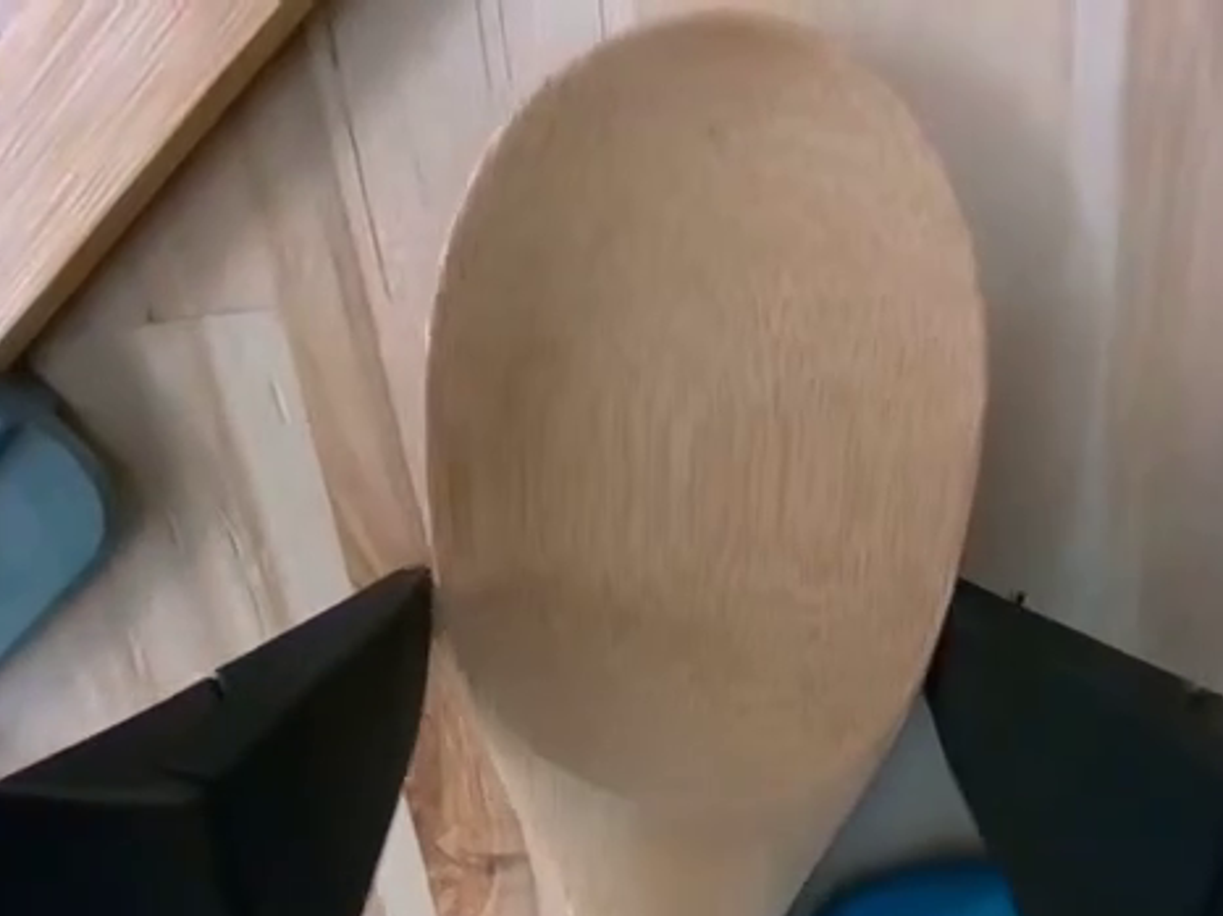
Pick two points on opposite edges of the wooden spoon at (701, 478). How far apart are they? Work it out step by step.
Real span: about 5.5 cm
Endpoints: (431, 478), (972, 478)
Span in the image = 972 - 431 = 541 px
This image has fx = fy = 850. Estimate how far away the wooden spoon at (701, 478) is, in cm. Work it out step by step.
Distance = focal length * real span / span in the image = 850 * 5.5 / 541 = 8.6 cm
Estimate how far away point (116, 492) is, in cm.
9.3
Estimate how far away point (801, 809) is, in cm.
10.0
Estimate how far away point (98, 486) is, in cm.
9.1
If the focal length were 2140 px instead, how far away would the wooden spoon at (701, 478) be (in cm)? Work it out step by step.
Distance = focal length * real span / span in the image = 2140 * 5.5 / 541 = 21.8 cm
